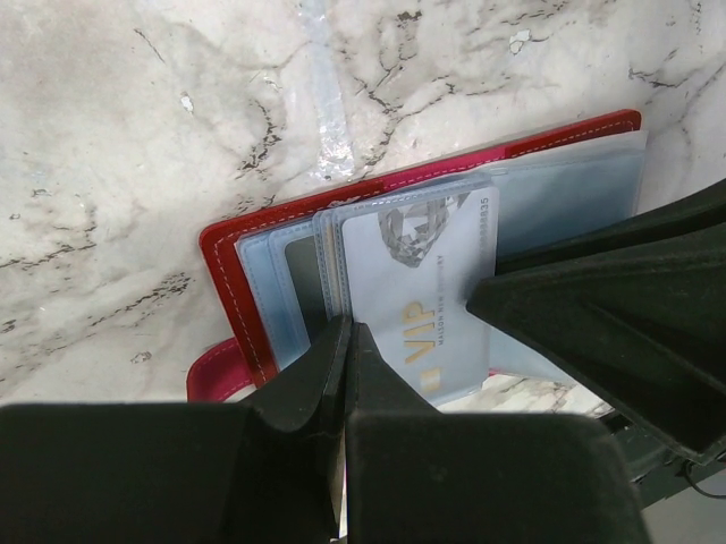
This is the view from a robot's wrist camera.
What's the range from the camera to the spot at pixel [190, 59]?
I'd say 10.8 cm.
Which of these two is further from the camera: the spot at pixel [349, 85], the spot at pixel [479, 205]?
The spot at pixel [479, 205] is the farther one.
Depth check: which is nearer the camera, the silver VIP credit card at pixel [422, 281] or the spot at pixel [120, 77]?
Should be the spot at pixel [120, 77].
